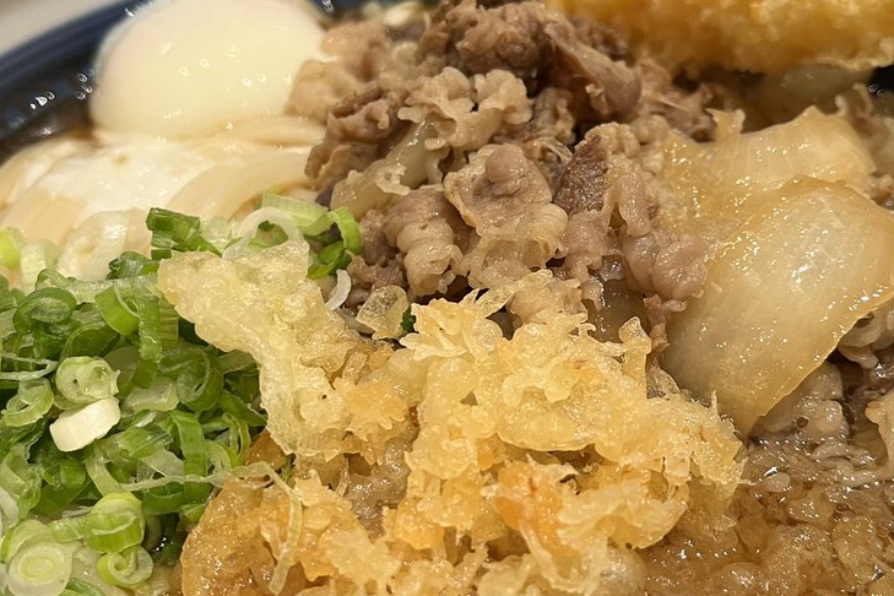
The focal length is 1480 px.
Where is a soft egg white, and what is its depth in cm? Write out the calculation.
Location: (204, 57)
Opposite edges: (88, 101), (315, 19)
Size in pixels = √((315 - 88)² + (101 - 19)²) = 241 px
Actual size ≈ 4.1 cm
Distance = focal length × actual size / size in pixels = 1480 × 4.1 / 241 = 25.2 cm
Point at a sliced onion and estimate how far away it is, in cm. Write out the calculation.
Location: (794, 292)
Opposite edges: (678, 380), (893, 213)
Size in pixels = √((893 - 678)² + (380 - 213)²) = 272 px
Actual size ≈ 3.5 cm
Distance = focal length × actual size / size in pixels = 1480 × 3.5 / 272 = 19.0 cm
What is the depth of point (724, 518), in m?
0.185
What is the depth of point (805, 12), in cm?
22.6
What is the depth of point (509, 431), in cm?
17.7
